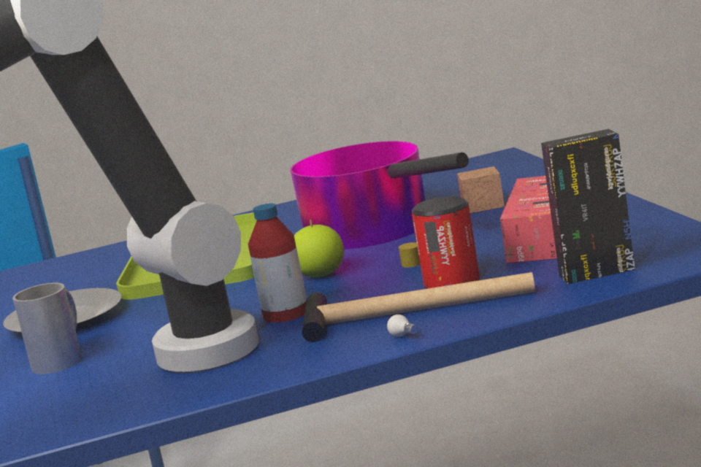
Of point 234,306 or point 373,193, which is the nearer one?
point 234,306

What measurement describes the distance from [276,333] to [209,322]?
0.356ft

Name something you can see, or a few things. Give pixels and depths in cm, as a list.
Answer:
- box (588,206): 159.0 cm
- can (445,241): 163.8 cm

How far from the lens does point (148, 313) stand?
5.898 ft

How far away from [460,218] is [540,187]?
23.5 centimetres

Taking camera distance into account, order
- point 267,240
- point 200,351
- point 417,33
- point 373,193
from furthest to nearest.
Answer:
1. point 417,33
2. point 373,193
3. point 267,240
4. point 200,351

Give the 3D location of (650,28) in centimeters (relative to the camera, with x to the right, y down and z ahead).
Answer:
(98.2, -67.3, 422.4)

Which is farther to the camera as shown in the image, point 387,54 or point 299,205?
point 387,54

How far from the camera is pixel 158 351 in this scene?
1.562 m

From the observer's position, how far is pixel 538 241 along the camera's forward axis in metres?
1.713

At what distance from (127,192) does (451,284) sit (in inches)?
17.13

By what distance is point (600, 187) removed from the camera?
5.203ft

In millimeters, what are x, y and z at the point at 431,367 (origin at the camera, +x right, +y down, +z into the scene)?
(94, 156, 1497)

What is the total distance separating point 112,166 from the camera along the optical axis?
1472 mm

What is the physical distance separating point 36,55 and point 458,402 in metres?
2.086

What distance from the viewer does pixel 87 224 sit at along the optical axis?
187.01 inches

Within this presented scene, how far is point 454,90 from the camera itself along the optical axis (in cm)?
438.7

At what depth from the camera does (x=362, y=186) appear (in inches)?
74.54
